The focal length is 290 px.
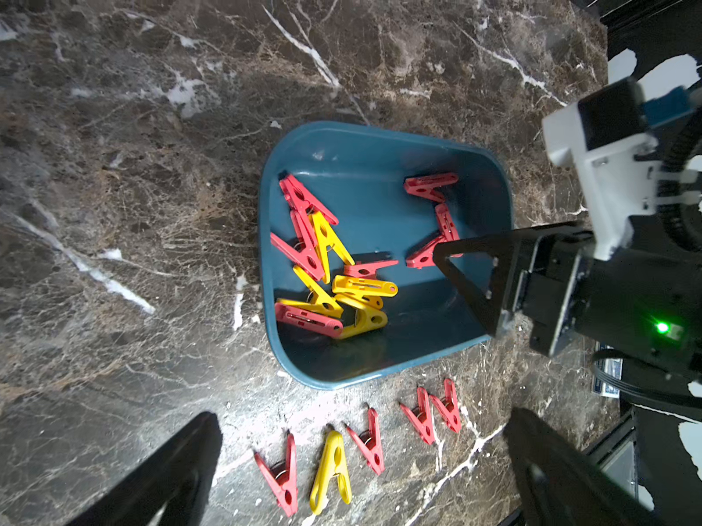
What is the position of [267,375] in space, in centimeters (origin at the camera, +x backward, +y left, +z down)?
(-24.1, 6.6, 8.4)

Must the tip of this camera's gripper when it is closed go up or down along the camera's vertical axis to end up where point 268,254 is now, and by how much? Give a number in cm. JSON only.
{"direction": "up", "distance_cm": 5.3}

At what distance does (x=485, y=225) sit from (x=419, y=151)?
0.118 meters

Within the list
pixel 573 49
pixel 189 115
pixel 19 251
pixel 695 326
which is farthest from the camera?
pixel 573 49

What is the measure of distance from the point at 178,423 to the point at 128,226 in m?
0.130

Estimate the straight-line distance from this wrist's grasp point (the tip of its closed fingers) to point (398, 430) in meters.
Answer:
0.243

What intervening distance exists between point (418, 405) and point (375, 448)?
2.63 inches

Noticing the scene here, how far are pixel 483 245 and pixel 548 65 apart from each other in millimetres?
422

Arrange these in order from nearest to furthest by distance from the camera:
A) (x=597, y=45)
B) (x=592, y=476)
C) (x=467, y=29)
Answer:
(x=592, y=476) < (x=467, y=29) < (x=597, y=45)

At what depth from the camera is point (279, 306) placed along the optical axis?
230 millimetres

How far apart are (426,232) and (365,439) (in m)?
0.203

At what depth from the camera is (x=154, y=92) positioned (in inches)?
7.88

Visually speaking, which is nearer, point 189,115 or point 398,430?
point 189,115

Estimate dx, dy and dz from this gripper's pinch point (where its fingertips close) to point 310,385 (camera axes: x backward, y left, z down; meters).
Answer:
(-0.089, 0.028, 0.022)

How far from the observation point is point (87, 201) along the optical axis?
0.608ft

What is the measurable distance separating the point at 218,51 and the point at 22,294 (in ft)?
0.627

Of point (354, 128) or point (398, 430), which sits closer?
point (354, 128)

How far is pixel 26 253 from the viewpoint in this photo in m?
0.173

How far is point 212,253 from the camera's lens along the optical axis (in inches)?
8.64

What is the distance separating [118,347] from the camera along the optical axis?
0.195 m

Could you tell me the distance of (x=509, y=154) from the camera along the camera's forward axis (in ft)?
1.284

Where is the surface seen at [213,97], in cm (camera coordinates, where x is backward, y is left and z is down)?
(-21.7, 10.1, -11.4)

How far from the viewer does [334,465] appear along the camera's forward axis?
254 millimetres

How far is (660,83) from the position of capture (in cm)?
51.9

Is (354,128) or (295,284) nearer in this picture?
(354,128)

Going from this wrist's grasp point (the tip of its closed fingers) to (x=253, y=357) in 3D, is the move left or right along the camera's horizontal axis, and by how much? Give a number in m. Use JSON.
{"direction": "left", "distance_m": 0.079}

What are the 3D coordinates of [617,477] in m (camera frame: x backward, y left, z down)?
(-0.557, -0.510, 0.384)
